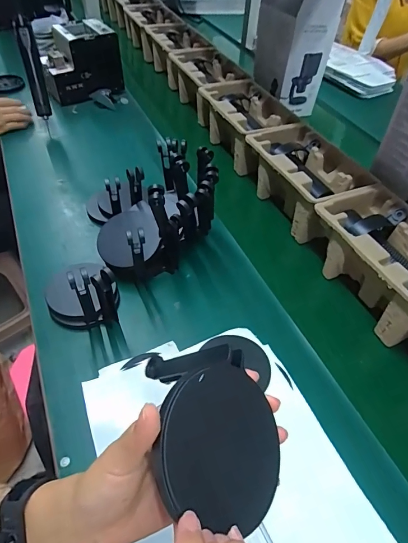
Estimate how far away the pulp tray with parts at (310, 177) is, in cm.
68.4
